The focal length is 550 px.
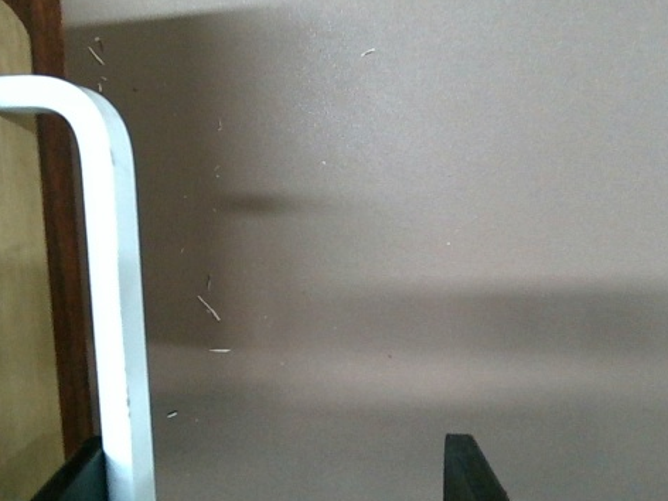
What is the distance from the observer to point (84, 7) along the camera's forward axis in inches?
10.76

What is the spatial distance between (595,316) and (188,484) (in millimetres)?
228

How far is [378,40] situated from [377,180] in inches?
2.57

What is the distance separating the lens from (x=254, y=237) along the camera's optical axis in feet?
0.907

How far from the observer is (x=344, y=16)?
0.255 meters

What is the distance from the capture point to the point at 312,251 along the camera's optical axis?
27.3 centimetres

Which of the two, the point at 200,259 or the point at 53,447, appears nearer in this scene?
the point at 53,447

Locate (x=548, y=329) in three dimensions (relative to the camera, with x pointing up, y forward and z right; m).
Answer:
(-0.037, 0.261, 0.101)

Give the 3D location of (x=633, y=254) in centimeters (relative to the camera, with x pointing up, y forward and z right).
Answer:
(-0.2, 25.1, 13.6)

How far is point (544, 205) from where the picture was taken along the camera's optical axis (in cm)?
25.4

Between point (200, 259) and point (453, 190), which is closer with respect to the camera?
point (453, 190)

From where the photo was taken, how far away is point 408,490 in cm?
28.3

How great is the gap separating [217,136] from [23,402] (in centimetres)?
16.4

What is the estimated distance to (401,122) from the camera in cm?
25.8

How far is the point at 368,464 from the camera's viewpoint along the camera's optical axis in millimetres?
284

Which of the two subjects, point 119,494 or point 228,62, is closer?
point 119,494

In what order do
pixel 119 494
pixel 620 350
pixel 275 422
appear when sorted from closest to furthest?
1. pixel 119 494
2. pixel 620 350
3. pixel 275 422

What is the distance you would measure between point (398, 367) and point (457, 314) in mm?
39

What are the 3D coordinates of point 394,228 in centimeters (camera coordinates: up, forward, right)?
(1.1, 26.6, 2.9)

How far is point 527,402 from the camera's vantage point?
10.53 inches

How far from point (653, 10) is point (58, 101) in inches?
9.45

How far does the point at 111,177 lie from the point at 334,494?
22.5 cm

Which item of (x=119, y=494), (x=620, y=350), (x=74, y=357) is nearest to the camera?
(x=119, y=494)
